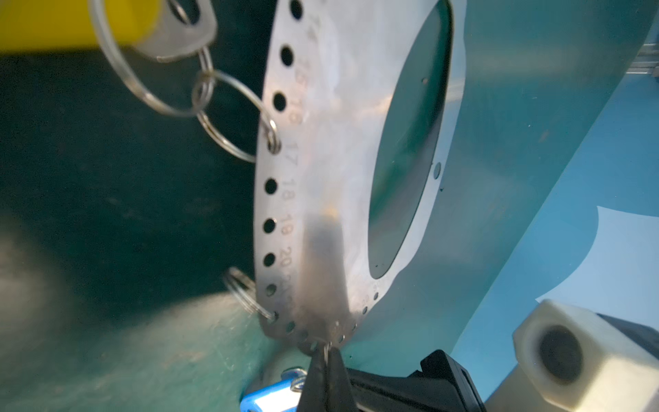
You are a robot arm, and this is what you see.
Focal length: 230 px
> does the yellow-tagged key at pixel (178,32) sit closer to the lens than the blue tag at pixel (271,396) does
Yep.
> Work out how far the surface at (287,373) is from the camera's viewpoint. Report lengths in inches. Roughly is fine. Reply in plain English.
It's about 6 inches away.
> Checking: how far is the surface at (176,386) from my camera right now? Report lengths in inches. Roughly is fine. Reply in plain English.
Approximately 4 inches.
